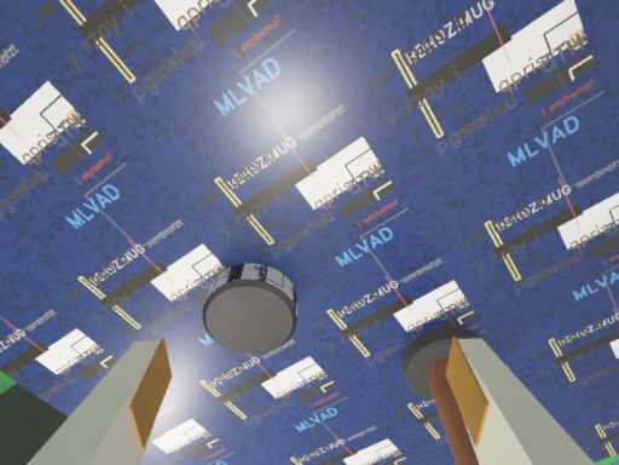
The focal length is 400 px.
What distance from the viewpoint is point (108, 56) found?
0.935 ft

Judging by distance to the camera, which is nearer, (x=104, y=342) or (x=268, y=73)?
(x=268, y=73)

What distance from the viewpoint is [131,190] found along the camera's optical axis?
0.333 meters

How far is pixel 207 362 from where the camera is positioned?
424 millimetres

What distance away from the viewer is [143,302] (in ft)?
1.267

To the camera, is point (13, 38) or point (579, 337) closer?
point (13, 38)

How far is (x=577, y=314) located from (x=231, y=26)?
414 millimetres

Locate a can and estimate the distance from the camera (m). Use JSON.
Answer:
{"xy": [250, 309], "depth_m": 0.349}

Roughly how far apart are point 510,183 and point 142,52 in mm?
305

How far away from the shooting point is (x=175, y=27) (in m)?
0.277

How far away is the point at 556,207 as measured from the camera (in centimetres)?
34.7

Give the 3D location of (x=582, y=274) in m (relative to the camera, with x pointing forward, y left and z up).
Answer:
(0.380, -0.259, -0.040)

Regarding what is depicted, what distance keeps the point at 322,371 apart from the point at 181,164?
26.1 centimetres

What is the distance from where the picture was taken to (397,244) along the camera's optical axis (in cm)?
36.1

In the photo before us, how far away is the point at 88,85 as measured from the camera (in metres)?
0.294

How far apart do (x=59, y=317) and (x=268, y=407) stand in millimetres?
240

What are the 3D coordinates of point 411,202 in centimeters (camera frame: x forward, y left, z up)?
(34.2, -8.8, 2.5)
